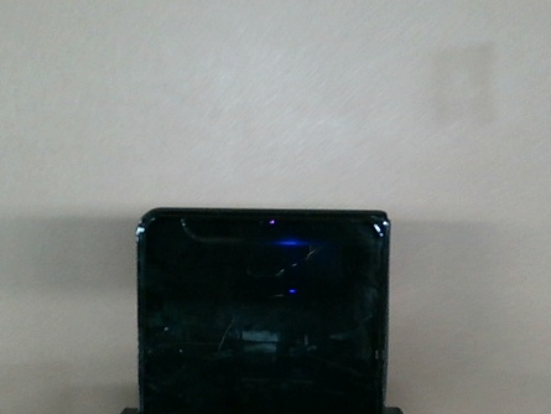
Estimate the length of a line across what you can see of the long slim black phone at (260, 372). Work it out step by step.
Actual size: about 6.7 cm
Opposite edges: (139, 372), (384, 372)
Size in the image = 384 - 139 = 245 px
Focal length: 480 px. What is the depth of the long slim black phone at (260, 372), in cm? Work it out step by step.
Distance = focal length * actual size / size in the image = 480 * 6.7 / 245 = 13.1 cm
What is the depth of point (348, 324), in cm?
13.0
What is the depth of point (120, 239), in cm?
18.4
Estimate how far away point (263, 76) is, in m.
0.178
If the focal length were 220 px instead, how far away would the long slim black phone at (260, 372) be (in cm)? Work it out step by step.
Distance = focal length * actual size / size in the image = 220 * 6.7 / 245 = 6.0 cm
